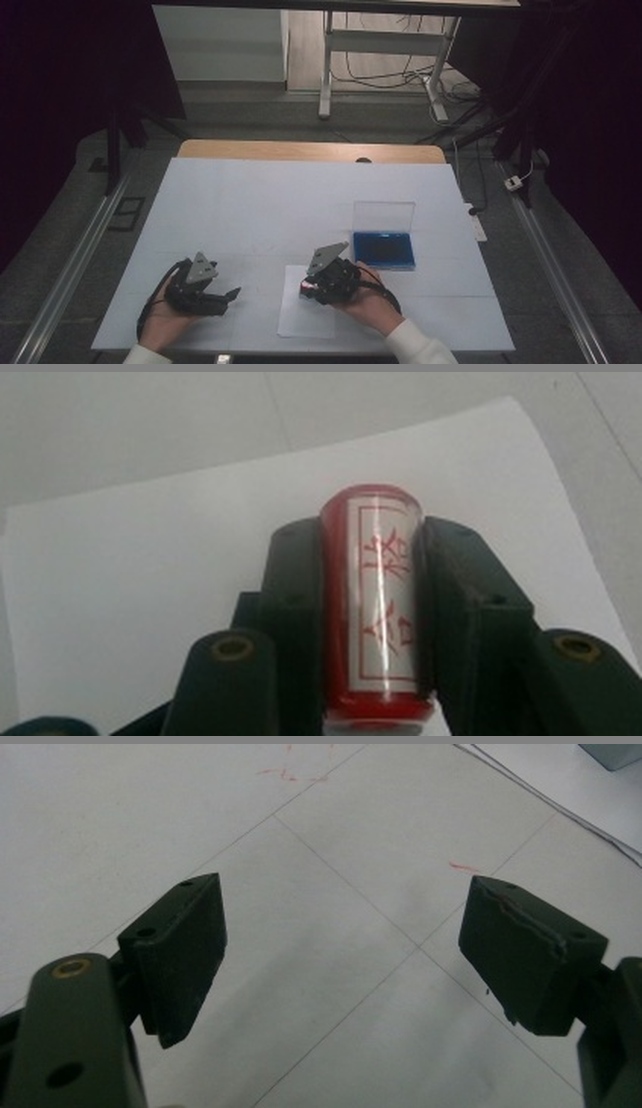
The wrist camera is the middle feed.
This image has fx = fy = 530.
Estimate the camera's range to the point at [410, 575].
Maybe 9.7 centimeters.

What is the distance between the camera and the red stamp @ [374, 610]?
Roughly 9.2 centimeters from the viewpoint.

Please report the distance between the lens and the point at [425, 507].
Estimated at 14.4 centimeters.

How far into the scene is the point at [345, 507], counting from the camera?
The camera is 10.5 centimeters from the point at [345, 507].

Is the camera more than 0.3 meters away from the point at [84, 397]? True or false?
False.

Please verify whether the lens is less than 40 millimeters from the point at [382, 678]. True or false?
False.

